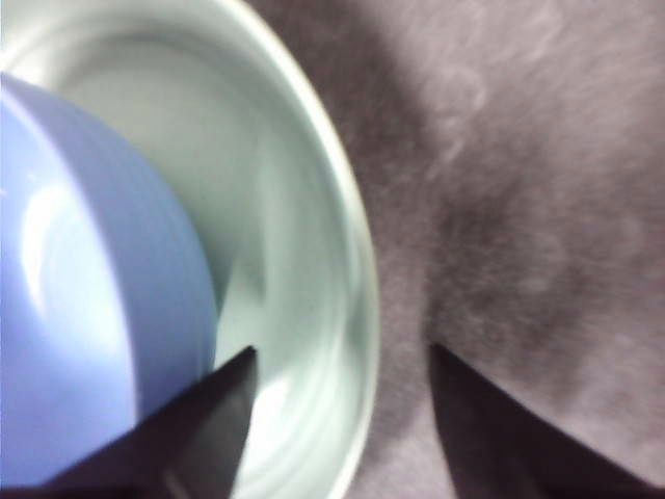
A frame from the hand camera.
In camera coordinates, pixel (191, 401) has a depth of 9.1 cm.
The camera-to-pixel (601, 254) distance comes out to 11.1 cm.
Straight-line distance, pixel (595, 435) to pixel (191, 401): 9.6 cm.
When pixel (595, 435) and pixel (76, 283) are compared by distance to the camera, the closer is pixel (595, 435).
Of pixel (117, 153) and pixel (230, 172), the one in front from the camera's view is pixel (117, 153).
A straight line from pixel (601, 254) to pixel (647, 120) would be 3.1 cm long.
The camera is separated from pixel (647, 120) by 10.4 cm.
